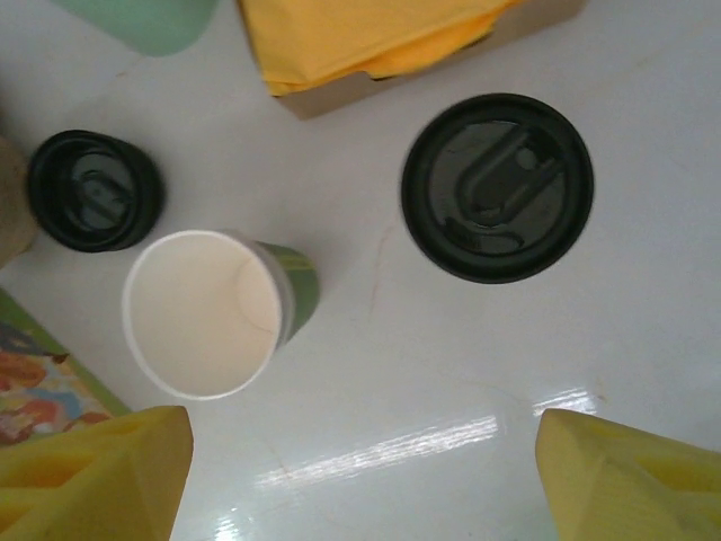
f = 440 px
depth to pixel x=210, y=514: 37.9 cm
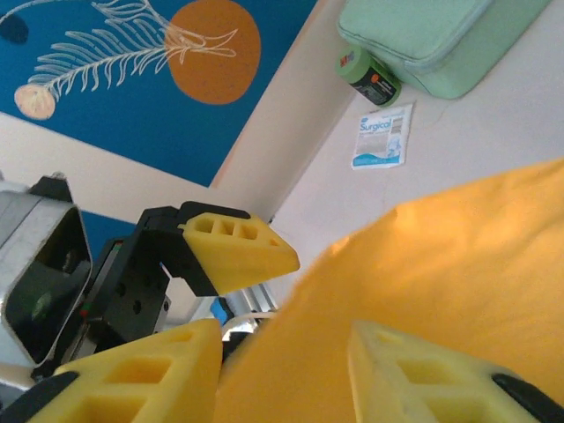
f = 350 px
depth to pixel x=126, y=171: 60.2 cm
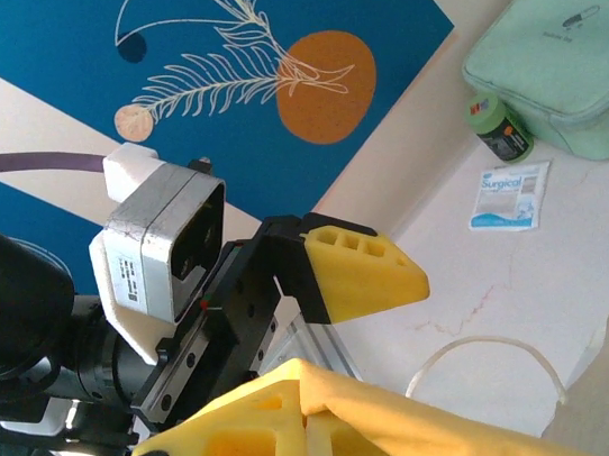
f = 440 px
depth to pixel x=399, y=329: 66.3 cm
